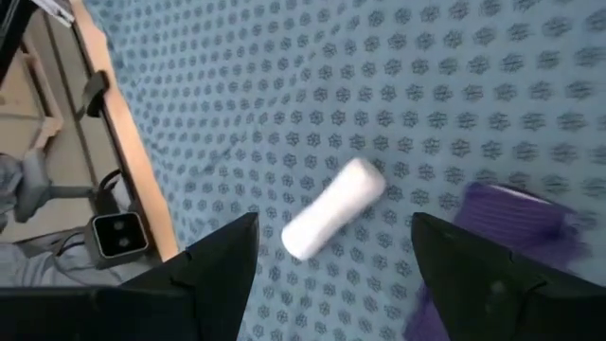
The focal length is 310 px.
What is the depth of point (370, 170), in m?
0.179
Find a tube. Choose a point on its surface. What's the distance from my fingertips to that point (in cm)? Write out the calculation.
Where the fingertips would meet: at (334, 225), depth ≈ 10.9 cm
Tube: at (330, 220), depth ≈ 18.4 cm
Ahead = object depth - fingertip depth = 18.4 - 10.9 = 7.5 cm
Right of the fingertips ≈ 0.5 cm
Down from the fingertips ≈ 1.0 cm
Total distance = √(ahead² + right² + down²) = √(7.5² + 0.5² + 1.0²) = 7.6 cm
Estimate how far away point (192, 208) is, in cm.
26.4
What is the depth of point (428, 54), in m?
0.173
